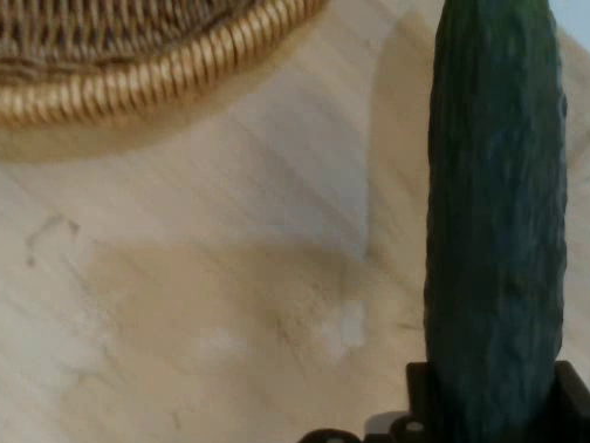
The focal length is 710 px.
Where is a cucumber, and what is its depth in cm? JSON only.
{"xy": [498, 108], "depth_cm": 15.4}
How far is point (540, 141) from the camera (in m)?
0.155
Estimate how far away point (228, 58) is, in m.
0.245
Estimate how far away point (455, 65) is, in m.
0.159
